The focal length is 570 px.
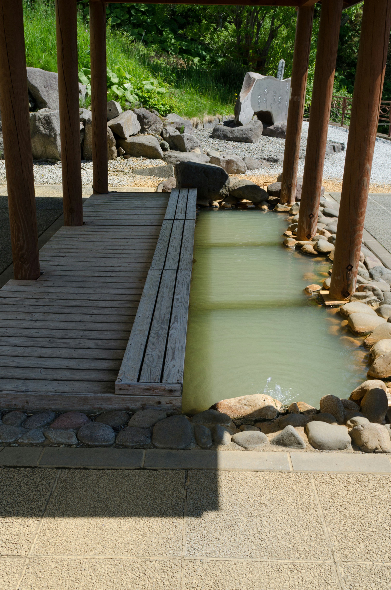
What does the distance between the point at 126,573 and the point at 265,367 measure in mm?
2203

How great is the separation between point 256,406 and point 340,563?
1.21 meters

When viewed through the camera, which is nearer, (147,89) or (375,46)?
(375,46)

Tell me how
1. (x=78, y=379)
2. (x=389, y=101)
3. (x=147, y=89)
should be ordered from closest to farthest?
(x=78, y=379), (x=147, y=89), (x=389, y=101)

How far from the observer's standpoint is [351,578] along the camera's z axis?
83.2 inches

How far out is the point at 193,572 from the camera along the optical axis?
212cm

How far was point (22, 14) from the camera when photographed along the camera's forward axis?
156 inches

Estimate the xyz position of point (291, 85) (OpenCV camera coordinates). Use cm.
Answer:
(130, -283, 773)

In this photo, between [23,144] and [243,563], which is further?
[23,144]

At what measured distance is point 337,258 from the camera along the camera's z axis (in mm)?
5134

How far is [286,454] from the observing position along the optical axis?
287 centimetres

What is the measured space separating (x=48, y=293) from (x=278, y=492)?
8.51ft

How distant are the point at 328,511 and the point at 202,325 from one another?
2447 millimetres

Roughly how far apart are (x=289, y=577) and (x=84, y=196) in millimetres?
6901

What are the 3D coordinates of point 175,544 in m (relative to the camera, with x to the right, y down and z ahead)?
(-0.08, 1.01, 2.26)

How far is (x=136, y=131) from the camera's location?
36.4 ft

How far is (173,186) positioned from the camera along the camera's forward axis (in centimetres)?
897

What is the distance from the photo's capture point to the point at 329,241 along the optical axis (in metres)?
6.80

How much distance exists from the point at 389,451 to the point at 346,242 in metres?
2.46

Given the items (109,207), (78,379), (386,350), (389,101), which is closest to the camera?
(78,379)

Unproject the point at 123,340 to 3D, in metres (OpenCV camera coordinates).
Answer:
(-0.47, 0.30, 3.73)

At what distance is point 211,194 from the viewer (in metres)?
8.75

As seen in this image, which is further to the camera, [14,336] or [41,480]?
[14,336]
